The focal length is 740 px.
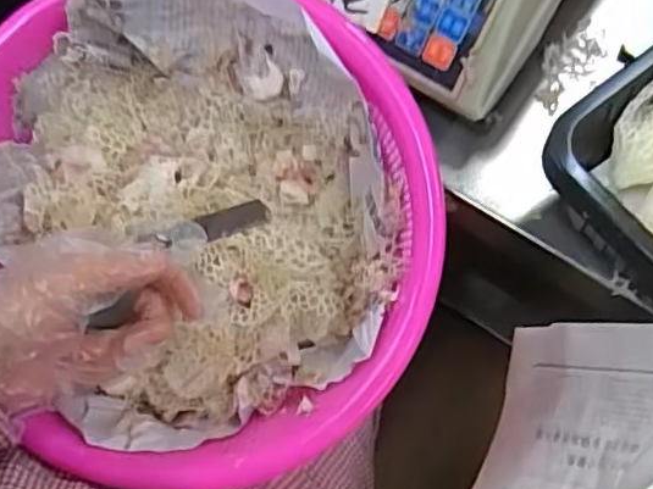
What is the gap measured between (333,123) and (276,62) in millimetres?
48

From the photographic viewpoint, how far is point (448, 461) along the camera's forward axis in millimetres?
944

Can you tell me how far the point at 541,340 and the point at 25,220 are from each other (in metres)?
0.34

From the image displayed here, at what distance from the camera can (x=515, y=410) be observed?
1.598 feet

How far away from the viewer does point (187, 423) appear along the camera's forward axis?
45.9cm

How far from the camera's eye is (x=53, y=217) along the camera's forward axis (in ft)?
1.56

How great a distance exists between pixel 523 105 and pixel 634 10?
114 millimetres

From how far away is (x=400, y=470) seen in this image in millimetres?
967

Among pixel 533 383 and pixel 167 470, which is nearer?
pixel 167 470

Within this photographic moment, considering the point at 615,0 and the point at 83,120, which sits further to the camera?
the point at 615,0

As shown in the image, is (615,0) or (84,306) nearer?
(84,306)

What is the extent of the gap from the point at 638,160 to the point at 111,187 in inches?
12.24

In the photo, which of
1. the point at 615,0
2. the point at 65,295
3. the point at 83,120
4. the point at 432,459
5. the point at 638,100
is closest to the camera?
the point at 65,295

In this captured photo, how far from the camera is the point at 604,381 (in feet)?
1.45

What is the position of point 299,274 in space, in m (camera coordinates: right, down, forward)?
(-0.016, 0.020, 0.456)

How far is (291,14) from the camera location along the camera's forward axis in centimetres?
42.2

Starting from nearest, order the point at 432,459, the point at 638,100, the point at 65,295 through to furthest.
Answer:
1. the point at 65,295
2. the point at 638,100
3. the point at 432,459

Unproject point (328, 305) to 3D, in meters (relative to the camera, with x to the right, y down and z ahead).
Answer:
(0.002, 0.039, 0.457)

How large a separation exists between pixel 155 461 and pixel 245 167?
18.1 cm

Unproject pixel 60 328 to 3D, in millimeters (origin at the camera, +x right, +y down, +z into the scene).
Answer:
(-134, 44, 380)

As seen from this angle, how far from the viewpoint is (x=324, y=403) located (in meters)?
0.43

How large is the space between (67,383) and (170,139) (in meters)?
0.16

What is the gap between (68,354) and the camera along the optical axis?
0.41 metres
